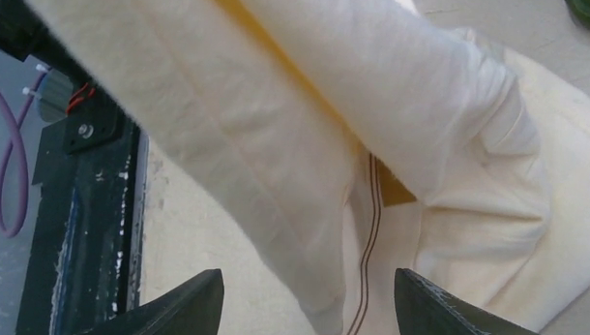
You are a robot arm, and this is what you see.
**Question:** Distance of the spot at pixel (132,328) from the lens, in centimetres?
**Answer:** about 8.5 centimetres

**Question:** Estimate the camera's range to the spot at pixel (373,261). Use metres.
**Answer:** about 0.232 metres

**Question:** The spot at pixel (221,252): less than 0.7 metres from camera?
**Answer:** yes

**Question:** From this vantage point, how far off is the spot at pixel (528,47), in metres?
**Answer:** about 0.243 metres

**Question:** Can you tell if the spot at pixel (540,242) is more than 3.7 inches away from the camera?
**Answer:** yes

